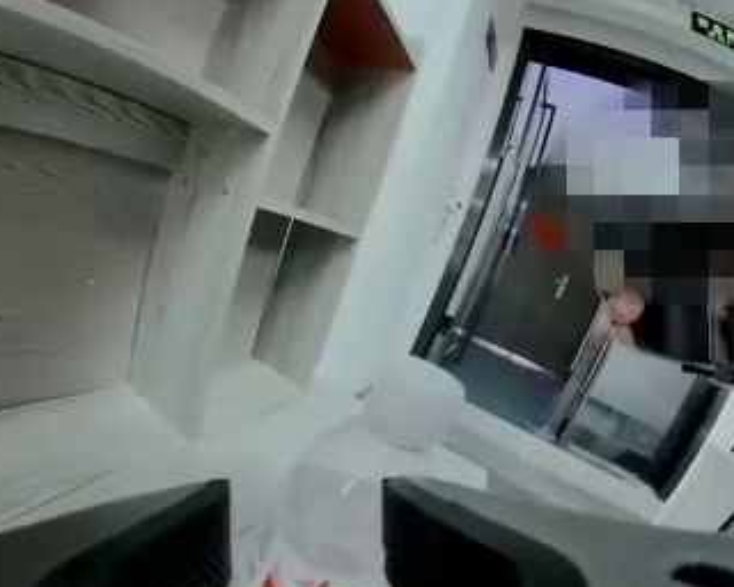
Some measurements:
What's the camera depth reading for point <473, 365> (inches)?
106.0 in
Estimate the camera's range to point <531, 365>. I need it in inches.
100.3 in
What distance separates point <531, 365> from point <473, 365> (inches)?
17.3 in
Is the camera closer to point <354, 134> than to point <170, 484>? Answer yes or no.
no
What depth does the camera see point <168, 17> at (inches)?
10.3 in
